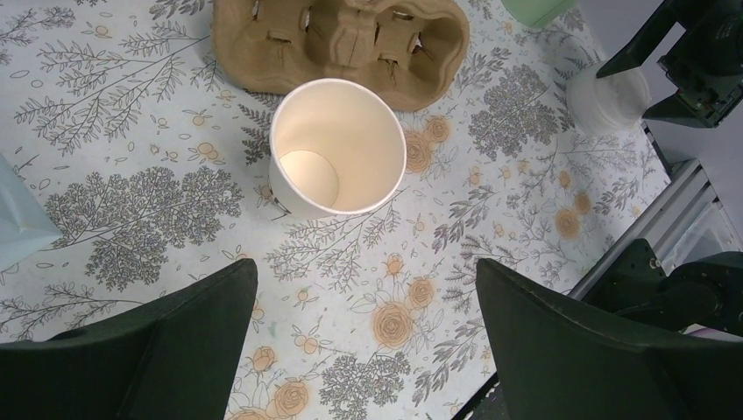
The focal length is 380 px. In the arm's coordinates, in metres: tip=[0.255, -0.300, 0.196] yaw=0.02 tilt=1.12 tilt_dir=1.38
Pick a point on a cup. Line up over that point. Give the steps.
Cup: pixel (607, 100)
Where the gripper would land: (281, 277)
Offset right in the image ≈ 0.368 m
Offset up in the image ≈ 0.216 m
Image right, in the arm's axes = (cos(yaw), sin(yaw)) = (cos(0.02), sin(0.02)) = (1.000, 0.020)
Image up, in the arm's axes = (-sin(yaw), cos(yaw)) = (-0.020, 1.000)
Move = offset right · image right + offset up · image up = 0.368 · (1.000, 0.020) + 0.216 · (-0.020, 1.000) = (0.364, 0.223) m
Goal = tip + move = (0.255, -0.300) + (0.364, 0.223) = (0.619, -0.077) m
Length of the move = √(0.364² + 0.223²) = 0.427 m
Already lined up (within 0.02 m)? 0.427 ≥ 0.02, so no
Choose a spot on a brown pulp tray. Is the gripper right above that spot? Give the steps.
Brown pulp tray: pixel (388, 44)
Where the gripper would land: (281, 277)
Offset right in the image ≈ 0.086 m
Offset up in the image ≈ 0.224 m
Image right, in the arm's axes = (cos(yaw), sin(yaw)) = (cos(0.02), sin(0.02)) = (1.000, 0.020)
Image up, in the arm's axes = (-sin(yaw), cos(yaw)) = (-0.020, 1.000)
Move = offset right · image right + offset up · image up = 0.086 · (1.000, 0.020) + 0.224 · (-0.020, 1.000) = (0.082, 0.226) m
Goal = tip + move = (0.255, -0.300) + (0.082, 0.226) = (0.337, -0.074) m
Length of the move = √(0.082² + 0.226²) = 0.240 m
Lined up (within 0.02 m)? 0.240 ≥ 0.02, so no
